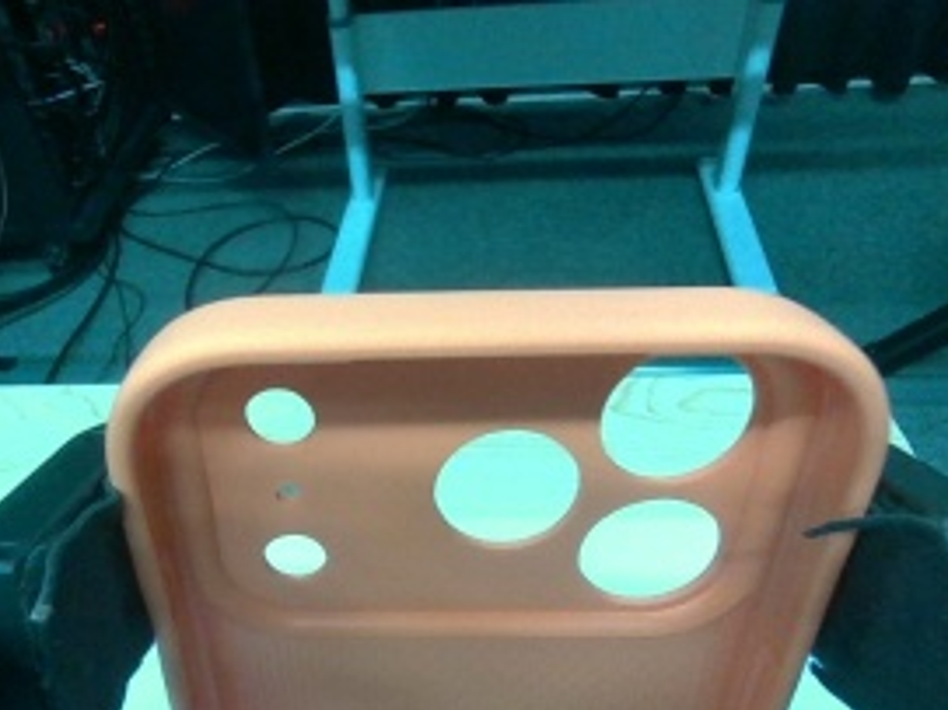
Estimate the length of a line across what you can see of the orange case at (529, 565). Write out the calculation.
Physical size ≈ 7.5 cm
Endpoints: (136, 573), (843, 559)
Size in pixels = √((843 − 136)² + (573 − 559)²) = 707 px
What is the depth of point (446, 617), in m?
0.092
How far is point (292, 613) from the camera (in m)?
0.092
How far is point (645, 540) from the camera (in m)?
0.271
